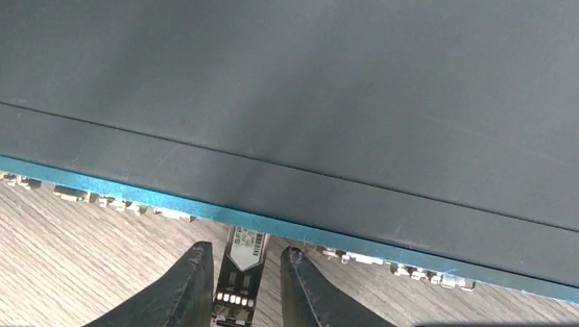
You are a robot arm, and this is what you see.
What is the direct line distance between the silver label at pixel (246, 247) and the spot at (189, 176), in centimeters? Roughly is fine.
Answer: 3
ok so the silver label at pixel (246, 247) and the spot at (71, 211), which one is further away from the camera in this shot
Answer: spot at (71, 211)
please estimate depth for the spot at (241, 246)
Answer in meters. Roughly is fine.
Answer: 0.14
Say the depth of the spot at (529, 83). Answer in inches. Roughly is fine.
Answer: 5
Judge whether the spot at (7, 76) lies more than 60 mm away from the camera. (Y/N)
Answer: Y
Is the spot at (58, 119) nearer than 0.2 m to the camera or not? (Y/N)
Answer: Y
